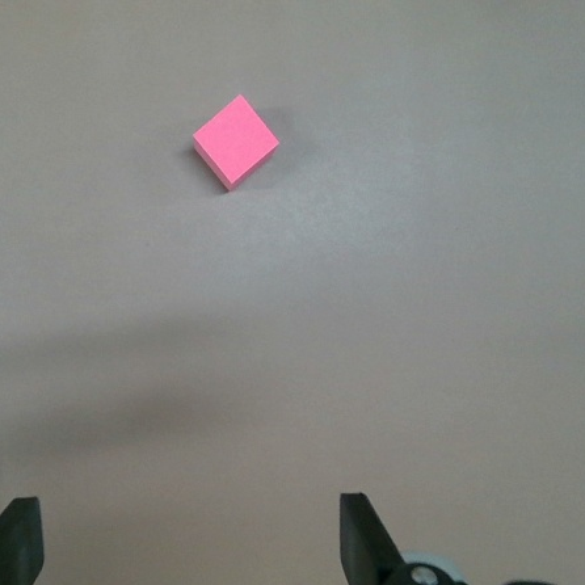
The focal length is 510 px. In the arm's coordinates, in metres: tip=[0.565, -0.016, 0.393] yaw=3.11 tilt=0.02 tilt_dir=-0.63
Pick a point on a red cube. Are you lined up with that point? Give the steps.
Red cube: pixel (235, 141)
Where the gripper would land: (219, 334)
Error right in the image ≈ 0.018 m
Error up in the image ≈ 0.191 m
Image right, in the arm's axes = (cos(yaw), sin(yaw)) = (cos(3.11), sin(3.11)) = (-1.000, 0.032)
Image up, in the arm's axes = (-sin(yaw), cos(yaw)) = (-0.032, -1.000)
Move = error right × image right + error up × image up = 0.018 × (-1.000, 0.032) + 0.191 × (-0.032, -1.000) = (-0.024, -0.190) m
New position = tip + move = (0.565, -0.016) + (-0.024, -0.190) = (0.541, -0.206) m
Length of the move = √((-0.024)² + (-0.190)²) = 0.192 m
Lined up (within 0.02 m)? 0.192 ≥ 0.02, so no
